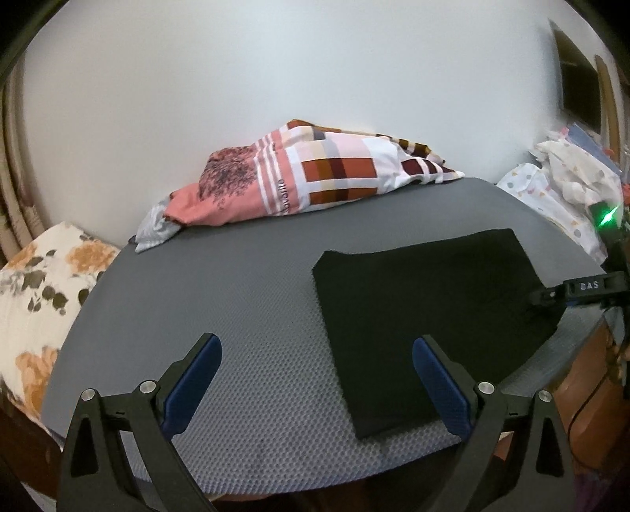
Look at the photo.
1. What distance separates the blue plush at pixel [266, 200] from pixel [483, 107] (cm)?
I don't see the blue plush anywhere in the frame.
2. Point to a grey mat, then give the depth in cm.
[221, 299], 34.2 centimetres
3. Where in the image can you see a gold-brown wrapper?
I can't answer that: there isn't a gold-brown wrapper in the photo.
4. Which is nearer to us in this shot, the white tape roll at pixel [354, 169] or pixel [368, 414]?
I'd need a view that shows the white tape roll, and this one doesn't.
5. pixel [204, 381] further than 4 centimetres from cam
Yes
